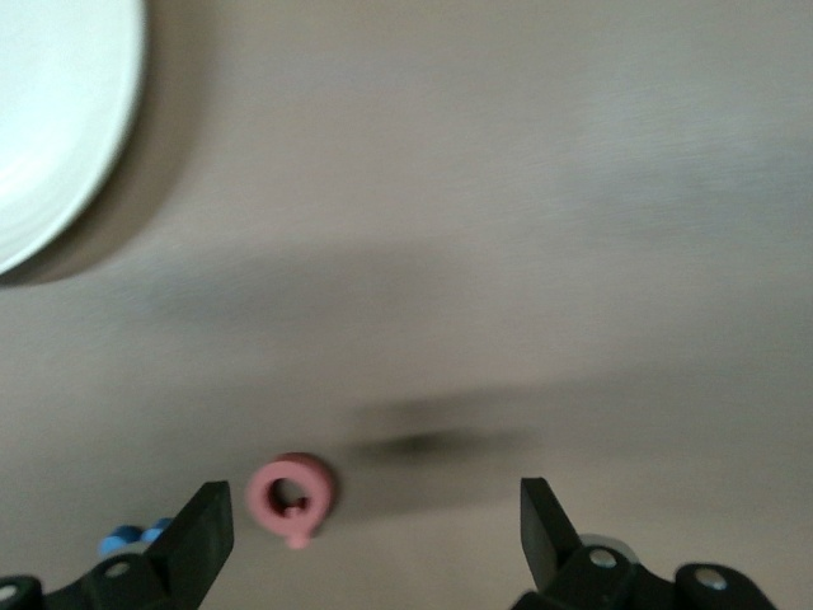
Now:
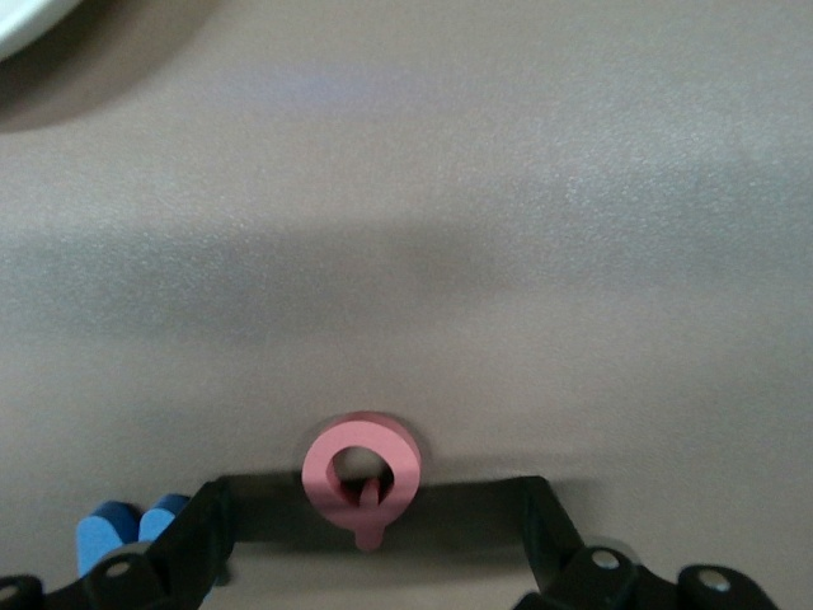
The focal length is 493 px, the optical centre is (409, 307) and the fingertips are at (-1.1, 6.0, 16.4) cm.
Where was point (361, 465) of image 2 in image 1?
[291, 490]
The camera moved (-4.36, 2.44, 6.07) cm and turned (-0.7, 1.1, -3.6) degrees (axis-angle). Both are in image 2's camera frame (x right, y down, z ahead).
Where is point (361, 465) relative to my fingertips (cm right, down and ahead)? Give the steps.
In image 1: (291, 490)
Lens distortion: small
With the camera's turn undone = (291, 490) rotated by (0.7, -1.1, 3.6) degrees = (270, 476)
Parallax in x = 270 - 361 = -91 px
Pixels from centre = 270 - 409 = -139 px
Depth = (focal length * move right - pixels from centre * move ahead) / parallax = (493 * (-4.36) - (-139) * 6.07) / (-91) = (-2149.48 - (-843.73)) / (-91) = -1305.75 / (-91) = 14.3 cm
Right of the camera = (x - centre x) * depth / focal length = (361 - 409) * 14.3 / 493 = -1.4 cm
Down from the camera = (y - centre y) * depth / focal length = (465 - 307) * 14.3 / 493 = 4.6 cm
From the fingertips = (right, down, depth) - fingertips = (-1.4, 4.6, 14.3) - (-1.1, 6.0, 16.4) = (-0.3, -1.4, -2.1) cm
Between the fingers? maybe
